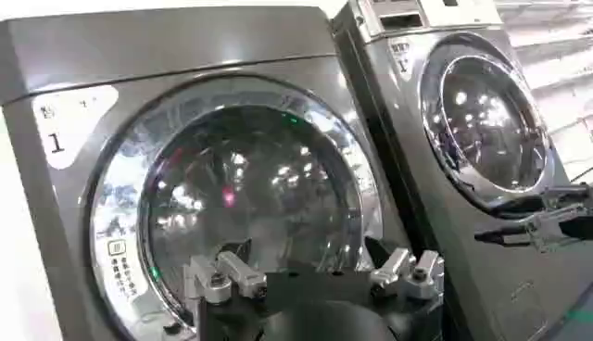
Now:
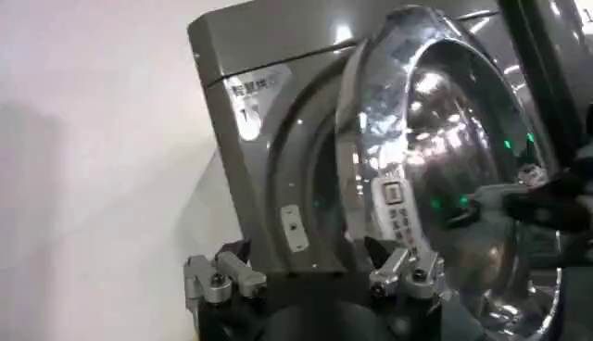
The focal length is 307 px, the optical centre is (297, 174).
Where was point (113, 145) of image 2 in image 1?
out of view
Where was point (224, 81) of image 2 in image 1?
[30, 99]
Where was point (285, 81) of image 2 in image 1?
[111, 104]
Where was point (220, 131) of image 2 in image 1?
[22, 157]
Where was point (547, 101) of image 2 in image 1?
[379, 134]
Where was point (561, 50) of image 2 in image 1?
[385, 93]
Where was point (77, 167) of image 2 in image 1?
out of view
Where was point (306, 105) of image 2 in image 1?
[133, 130]
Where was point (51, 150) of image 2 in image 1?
out of view
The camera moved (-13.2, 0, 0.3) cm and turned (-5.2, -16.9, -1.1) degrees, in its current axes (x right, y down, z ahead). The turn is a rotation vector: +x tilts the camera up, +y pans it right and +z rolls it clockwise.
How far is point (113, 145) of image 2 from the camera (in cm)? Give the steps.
Match in image 1: out of view, so can't triangulate
Estimated depth: about 110.5 cm
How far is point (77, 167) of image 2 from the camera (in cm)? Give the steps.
Match in image 1: out of view, so can't triangulate
Estimated depth: about 107.7 cm
